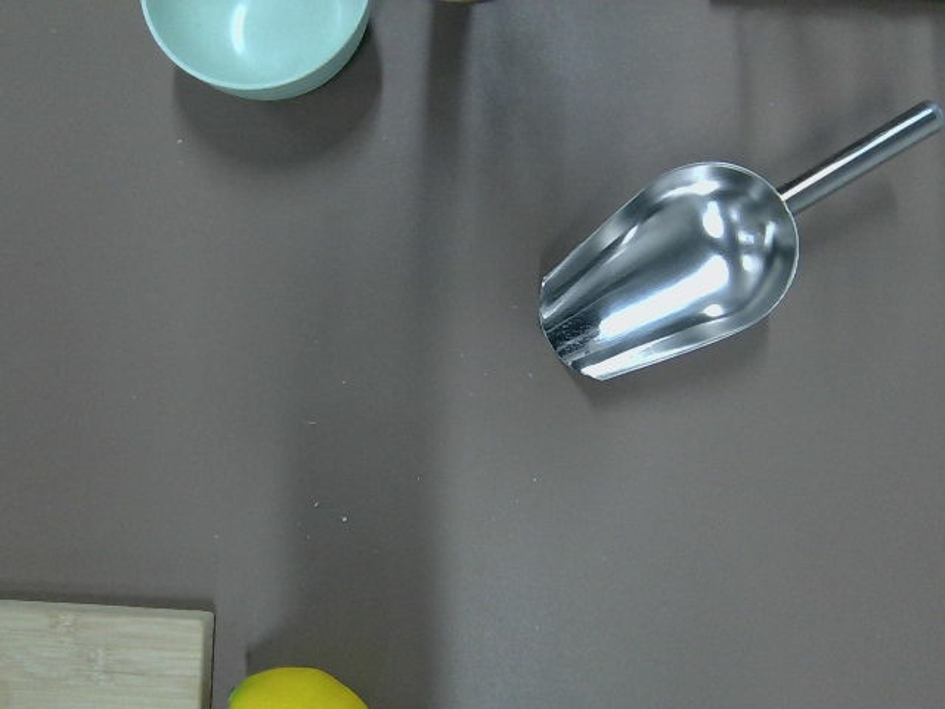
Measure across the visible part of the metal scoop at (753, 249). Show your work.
Actual size ≈ 8.6 cm
Edge pixels: (720, 163), (775, 304)
Apparent size = √((775 - 720)² + (304 - 163)²) = 151 px
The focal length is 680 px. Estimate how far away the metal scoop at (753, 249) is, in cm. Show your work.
Distance from the camera = focal length × actual size / apparent size = 680 × 8.6 / 151 = 38.7 cm
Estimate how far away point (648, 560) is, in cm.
40.5
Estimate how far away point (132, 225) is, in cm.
43.5
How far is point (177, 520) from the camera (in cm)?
41.9
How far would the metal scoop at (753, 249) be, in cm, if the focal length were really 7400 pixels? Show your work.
Distance from the camera = focal length × actual size / apparent size = 7400 × 8.6 / 151 = 421.5 cm
